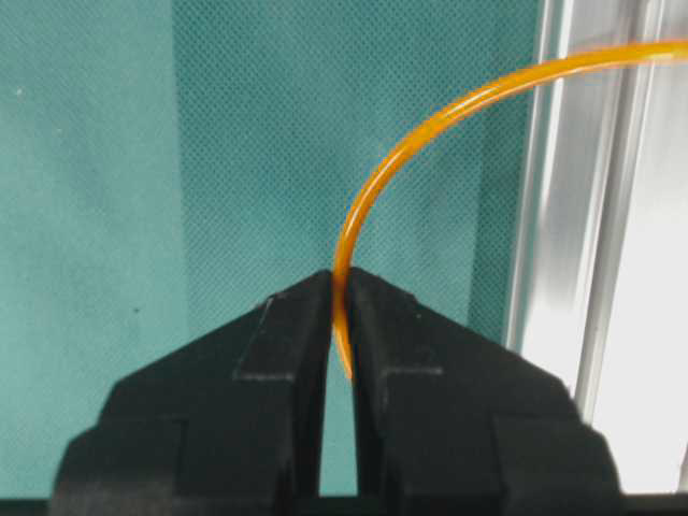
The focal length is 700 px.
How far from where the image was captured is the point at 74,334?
21.8 centimetres

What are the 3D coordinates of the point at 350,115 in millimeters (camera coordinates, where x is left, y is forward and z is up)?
(-3, 187, 41)

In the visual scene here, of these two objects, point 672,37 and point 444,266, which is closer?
point 672,37

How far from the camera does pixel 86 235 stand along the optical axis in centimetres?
20.5

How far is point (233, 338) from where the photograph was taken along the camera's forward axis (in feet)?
0.333

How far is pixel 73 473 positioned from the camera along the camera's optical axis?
0.069m

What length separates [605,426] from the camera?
0.195m

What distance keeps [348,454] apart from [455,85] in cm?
13.0

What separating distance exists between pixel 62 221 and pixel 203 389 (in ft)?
0.456

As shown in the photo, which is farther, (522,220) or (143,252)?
(143,252)

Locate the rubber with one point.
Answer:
(430,119)

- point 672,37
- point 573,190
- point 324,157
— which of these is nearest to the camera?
point 672,37

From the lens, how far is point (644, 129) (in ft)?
0.529

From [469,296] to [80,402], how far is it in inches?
5.08

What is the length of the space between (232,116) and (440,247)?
6.8 cm

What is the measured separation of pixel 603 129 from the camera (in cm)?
16.3

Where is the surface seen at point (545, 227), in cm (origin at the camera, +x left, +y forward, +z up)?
(-5.1, 17.3, 1.0)

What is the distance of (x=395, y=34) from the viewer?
0.179 meters
